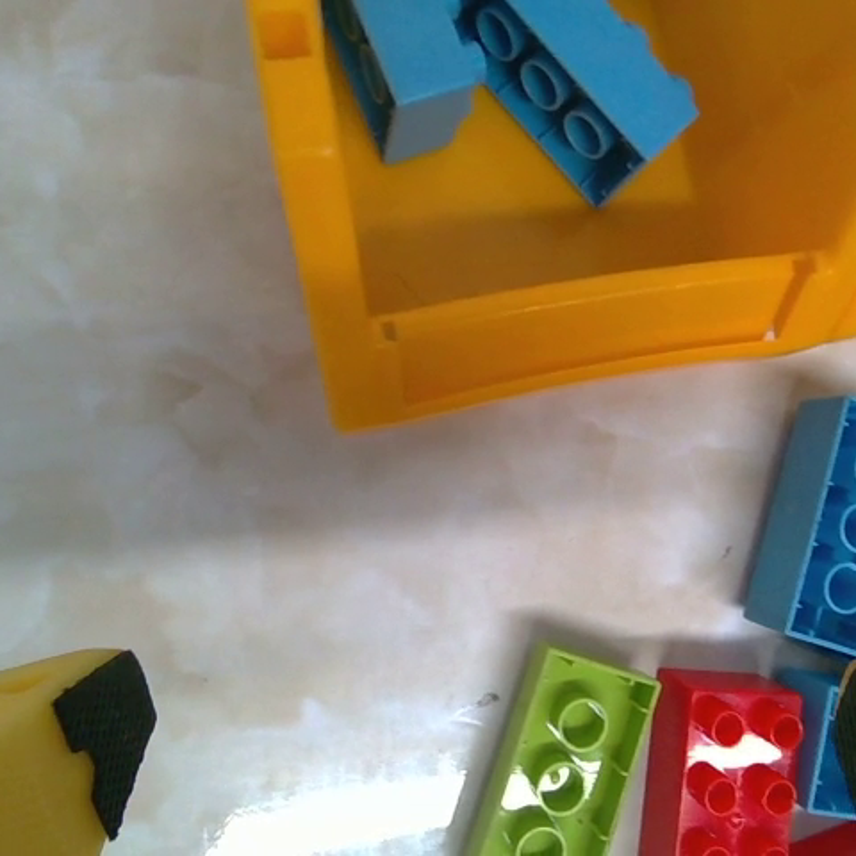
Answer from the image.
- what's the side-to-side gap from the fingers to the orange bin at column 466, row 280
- Left 0.6 cm
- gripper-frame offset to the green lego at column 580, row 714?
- Right 2.3 cm, down 7.0 cm, forward 5.9 cm
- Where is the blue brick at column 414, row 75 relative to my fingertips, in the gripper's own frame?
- Left 1.6 cm, up 7.5 cm, forward 9.7 cm
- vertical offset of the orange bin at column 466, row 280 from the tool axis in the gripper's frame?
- Up 2.8 cm
